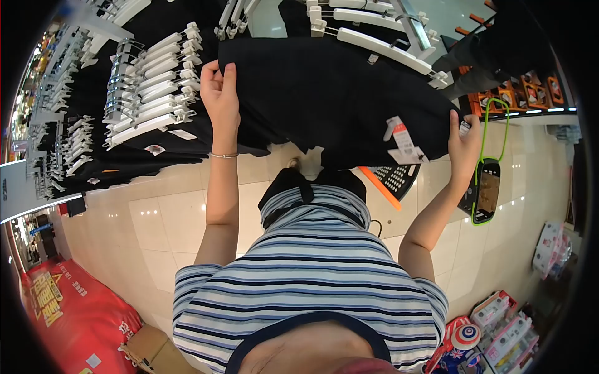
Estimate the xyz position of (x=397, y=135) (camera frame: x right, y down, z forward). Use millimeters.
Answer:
(215, -108, 352)

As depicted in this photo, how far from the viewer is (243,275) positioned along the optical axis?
215mm

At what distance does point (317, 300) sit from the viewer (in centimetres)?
18.8

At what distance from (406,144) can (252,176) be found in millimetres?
1306

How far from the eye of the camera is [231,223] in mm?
364

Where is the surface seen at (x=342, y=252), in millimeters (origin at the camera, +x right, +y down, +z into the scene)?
(62, 86, 238)

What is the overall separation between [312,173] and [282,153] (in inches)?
11.00

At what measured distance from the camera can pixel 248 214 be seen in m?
1.56

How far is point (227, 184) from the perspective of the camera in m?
0.32

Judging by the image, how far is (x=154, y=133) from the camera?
471 mm

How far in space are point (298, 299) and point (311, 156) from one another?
1320 millimetres

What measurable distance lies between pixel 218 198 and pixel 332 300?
25.1cm

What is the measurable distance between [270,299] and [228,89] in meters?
0.27

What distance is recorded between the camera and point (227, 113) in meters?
0.24

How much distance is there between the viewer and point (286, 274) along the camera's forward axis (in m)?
0.22

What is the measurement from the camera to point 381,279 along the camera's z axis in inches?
8.23

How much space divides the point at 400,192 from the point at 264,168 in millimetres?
1025

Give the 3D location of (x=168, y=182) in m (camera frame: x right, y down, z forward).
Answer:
(-1.243, -0.049, 1.589)
